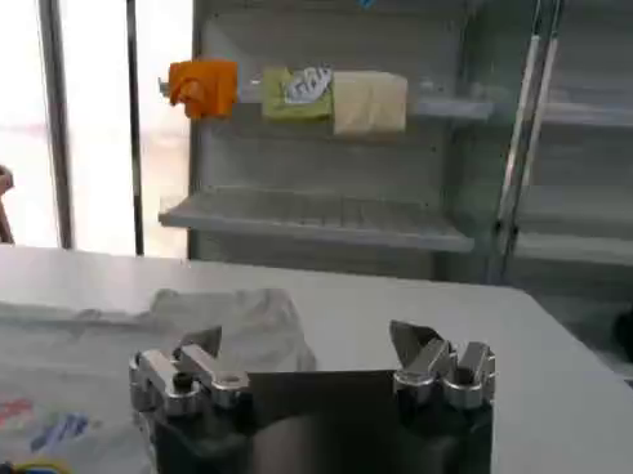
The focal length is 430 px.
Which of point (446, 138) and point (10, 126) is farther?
point (10, 126)

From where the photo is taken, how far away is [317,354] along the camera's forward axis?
0.458m

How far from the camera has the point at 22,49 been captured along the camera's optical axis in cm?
176.4

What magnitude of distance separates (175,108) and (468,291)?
1.445 metres

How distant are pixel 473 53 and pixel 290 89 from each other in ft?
2.158

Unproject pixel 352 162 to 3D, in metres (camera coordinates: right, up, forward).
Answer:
(0.128, 0.264, 1.542)

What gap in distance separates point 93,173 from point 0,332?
1593 millimetres

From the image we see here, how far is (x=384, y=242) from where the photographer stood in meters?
1.219

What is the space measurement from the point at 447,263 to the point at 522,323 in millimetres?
910

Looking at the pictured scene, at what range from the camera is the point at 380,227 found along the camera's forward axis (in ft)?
4.128

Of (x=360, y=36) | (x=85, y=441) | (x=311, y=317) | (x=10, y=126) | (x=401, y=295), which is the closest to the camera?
(x=85, y=441)

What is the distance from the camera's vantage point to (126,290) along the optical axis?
57.3 cm

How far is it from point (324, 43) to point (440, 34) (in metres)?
0.387

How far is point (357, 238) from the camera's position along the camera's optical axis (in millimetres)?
1219

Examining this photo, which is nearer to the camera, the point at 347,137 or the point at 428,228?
the point at 428,228

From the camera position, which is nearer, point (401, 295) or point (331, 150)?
point (401, 295)

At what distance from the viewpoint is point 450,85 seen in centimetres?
148.7

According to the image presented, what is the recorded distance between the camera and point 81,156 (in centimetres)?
183.7

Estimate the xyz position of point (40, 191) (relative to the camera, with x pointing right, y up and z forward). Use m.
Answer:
(-1.275, 0.211, 1.912)

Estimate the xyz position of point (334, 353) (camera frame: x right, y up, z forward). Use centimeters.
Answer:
(1.9, -12.7, 46.4)

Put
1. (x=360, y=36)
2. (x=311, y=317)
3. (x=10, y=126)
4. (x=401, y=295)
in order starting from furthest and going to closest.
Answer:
1. (x=10, y=126)
2. (x=360, y=36)
3. (x=401, y=295)
4. (x=311, y=317)

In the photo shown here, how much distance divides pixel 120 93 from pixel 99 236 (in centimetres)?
64.5

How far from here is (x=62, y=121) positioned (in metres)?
1.808
